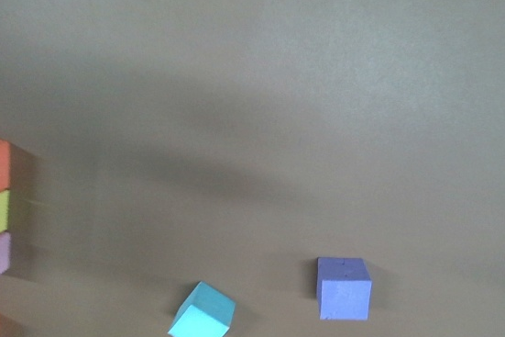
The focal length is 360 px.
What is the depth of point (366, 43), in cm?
39.4
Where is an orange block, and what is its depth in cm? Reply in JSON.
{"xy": [2, 185], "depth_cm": 44.8}
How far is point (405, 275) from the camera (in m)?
0.500
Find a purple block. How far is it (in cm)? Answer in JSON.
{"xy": [344, 281], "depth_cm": 44.0}
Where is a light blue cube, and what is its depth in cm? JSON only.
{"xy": [203, 320], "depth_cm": 46.4}
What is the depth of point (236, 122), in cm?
42.8
